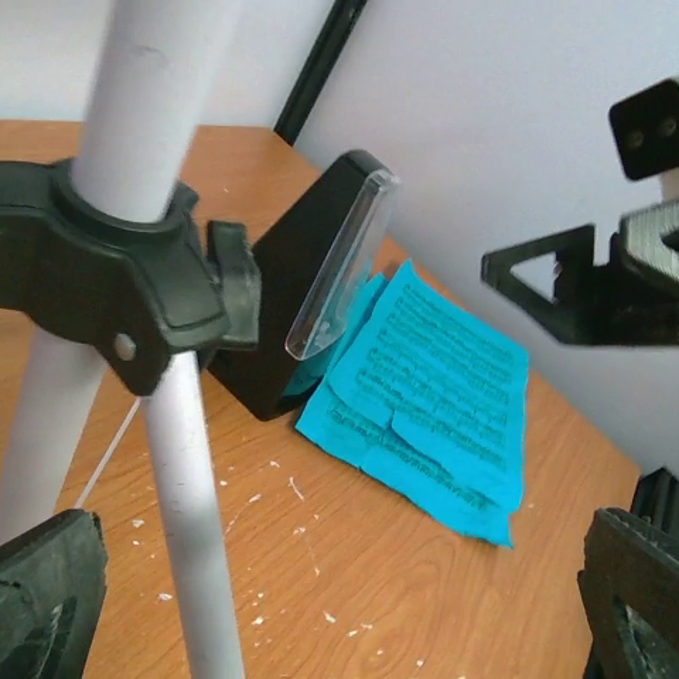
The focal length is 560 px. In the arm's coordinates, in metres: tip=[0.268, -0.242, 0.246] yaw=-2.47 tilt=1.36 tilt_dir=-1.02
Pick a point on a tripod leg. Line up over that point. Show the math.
Tripod leg: at (176, 423)
Going straight down, the gripper lands at: (213, 671)
Error right in the image: about -0.030 m
Error up in the image: about 0.029 m
Image right, in the arm's axes = (cos(yaw), sin(yaw)) = (cos(-2.47), sin(-2.47)) = (-0.783, -0.622)
Image up, in the arm's axes = (-sin(yaw), cos(yaw)) = (0.622, -0.783)
Move = error right * image right + error up * image up = -0.030 * (-0.783, -0.622) + 0.029 * (0.622, -0.783) = (0.042, -0.004) m
Target = tip + move = (0.268, -0.242) + (0.042, -0.004) = (0.310, -0.246) m
Distance to move = sqrt(0.042^2 + (-0.004)^2) = 0.042 m
Lined up before moving (within 0.02 m)? 0.042 >= 0.02, so no
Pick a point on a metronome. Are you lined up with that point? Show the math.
Metronome: at (314, 255)
Going straight down, the gripper lands at: (213, 671)
Error right in the image: about 0.034 m
Error up in the image: about 0.278 m
Image right, in the arm's axes = (cos(yaw), sin(yaw)) = (cos(-2.47), sin(-2.47)) = (-0.783, -0.622)
Image up, in the arm's axes = (-sin(yaw), cos(yaw)) = (0.622, -0.783)
Move = error right * image right + error up * image up = 0.034 * (-0.783, -0.622) + 0.278 * (0.622, -0.783) = (0.146, -0.239) m
Target = tip + move = (0.268, -0.242) + (0.146, -0.239) = (0.414, -0.481) m
Distance to move = sqrt(0.146^2 + (-0.239)^2) = 0.280 m
Lined up (within 0.02 m)? 0.280 >= 0.02, so no
